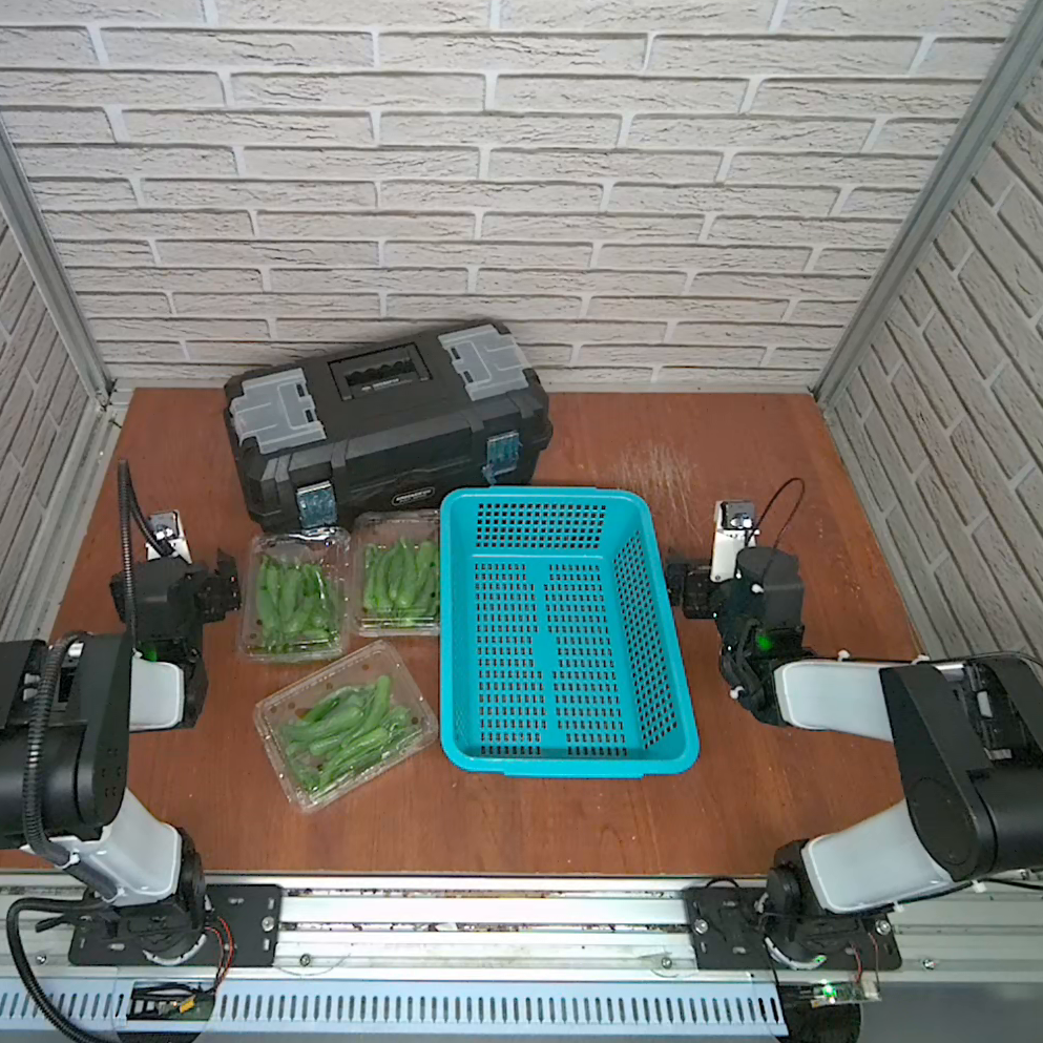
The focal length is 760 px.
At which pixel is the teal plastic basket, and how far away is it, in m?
(560, 644), 0.949 m
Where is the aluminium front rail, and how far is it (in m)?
(4, 936), 0.691 m
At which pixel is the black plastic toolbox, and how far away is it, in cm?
(395, 426), 95.6 cm
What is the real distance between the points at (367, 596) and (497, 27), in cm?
68.7
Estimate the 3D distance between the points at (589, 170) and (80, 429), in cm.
86.9
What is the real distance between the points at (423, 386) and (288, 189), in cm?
32.0
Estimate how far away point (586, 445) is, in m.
1.166
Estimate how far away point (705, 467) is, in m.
1.139
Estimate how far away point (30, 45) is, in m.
0.866
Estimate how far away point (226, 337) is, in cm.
120.0
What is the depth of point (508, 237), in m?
1.068
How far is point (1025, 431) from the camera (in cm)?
85.7
